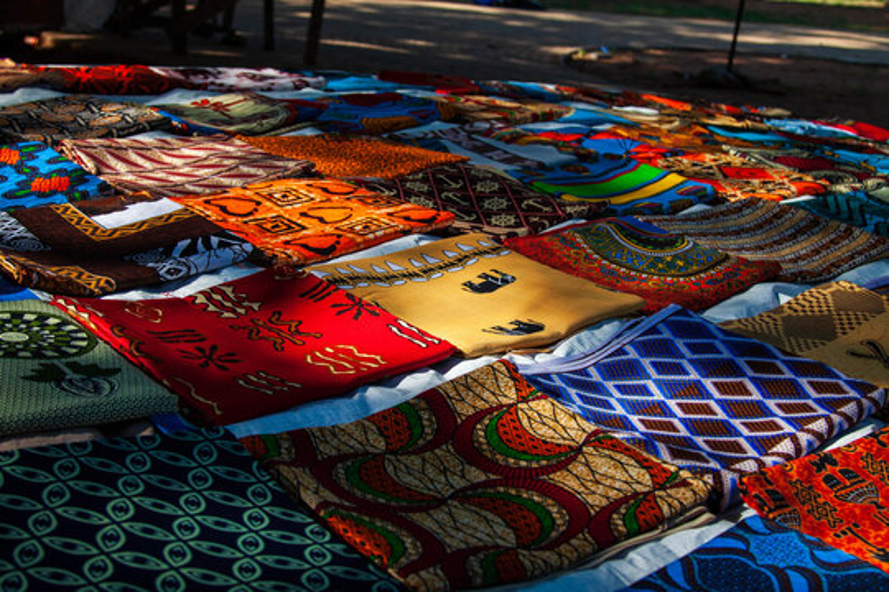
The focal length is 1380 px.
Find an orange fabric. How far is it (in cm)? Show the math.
Position in the image: (354, 155)
Edges: (239, 138), (465, 160)
Size in pixels = √((465 - 239)² + (160 - 138)²) = 227 px
Real size ≈ 39.2 cm
Distance = focal length · real size / size in pixels = 1380 · 39.2 / 227 = 238.3 cm
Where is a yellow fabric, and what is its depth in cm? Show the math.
Position in the image: (478, 293)
Edges: (313, 270), (636, 309)
Size in pixels = √((636 - 313)² + (309 - 270)²) = 325 px
Real size ≈ 41.7 cm
Distance = focal length · real size / size in pixels = 1380 · 41.7 / 325 = 177.1 cm
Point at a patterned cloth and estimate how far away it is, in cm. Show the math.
Position in the image: (259, 342)
Edges: (58, 303), (453, 349)
Size in pixels = √((453 - 58)² + (349 - 303)²) = 398 px
Real size ≈ 45.4 cm
Distance = focal length · real size / size in pixels = 1380 · 45.4 / 398 = 157.4 cm
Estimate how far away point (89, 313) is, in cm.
158.2
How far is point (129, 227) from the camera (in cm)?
187.8
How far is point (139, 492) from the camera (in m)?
1.315
